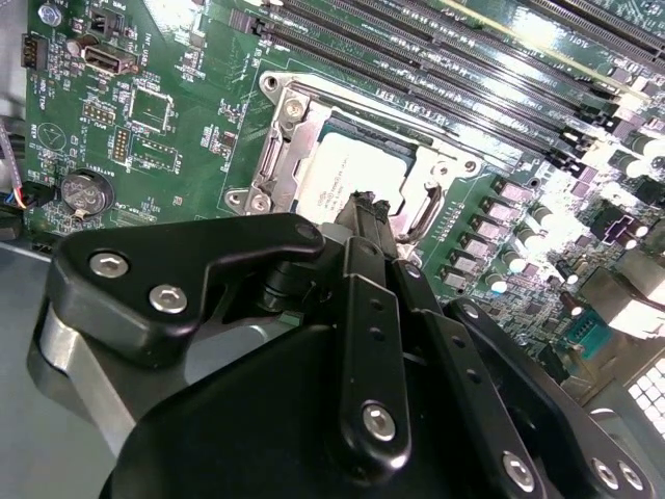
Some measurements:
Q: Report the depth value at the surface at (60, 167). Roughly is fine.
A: 19 centimeters or so.
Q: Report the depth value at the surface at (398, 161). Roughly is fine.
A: 18 centimeters or so.
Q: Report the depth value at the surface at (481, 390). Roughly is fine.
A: 8 centimeters or so.
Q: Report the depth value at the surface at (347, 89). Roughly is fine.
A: 17 centimeters or so.
